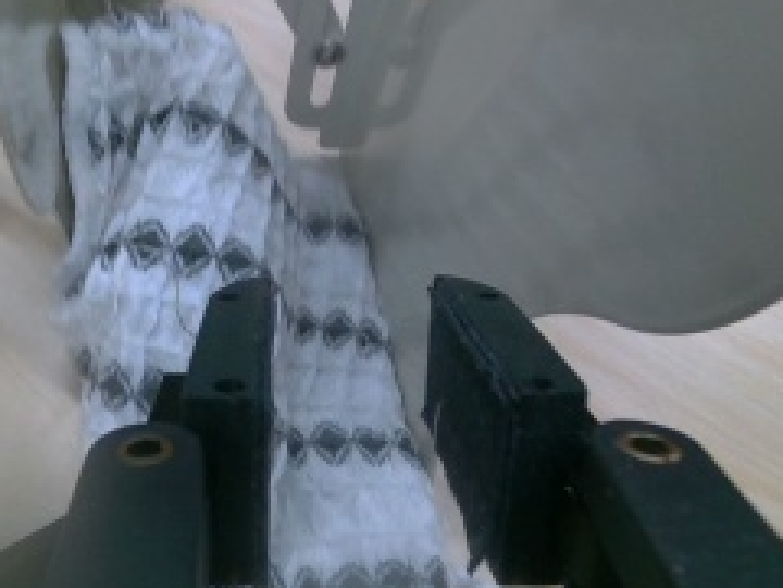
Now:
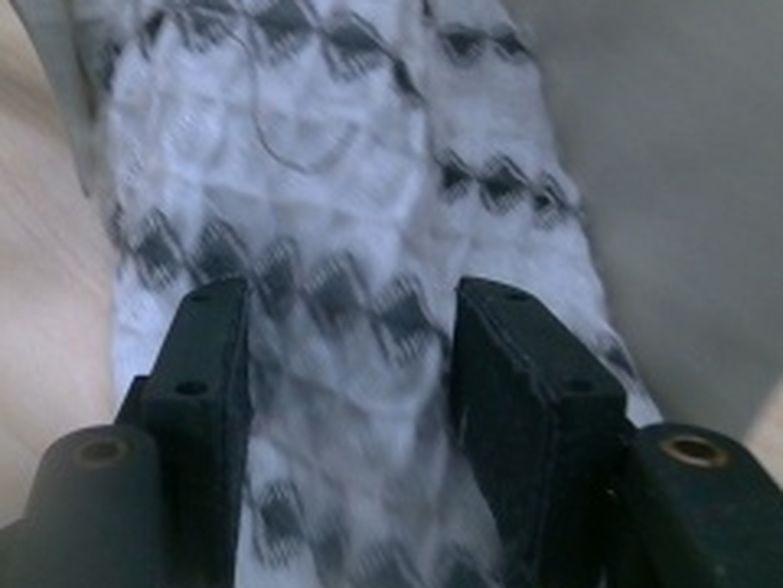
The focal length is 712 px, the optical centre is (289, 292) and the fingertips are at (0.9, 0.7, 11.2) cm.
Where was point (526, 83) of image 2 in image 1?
[358, 257]
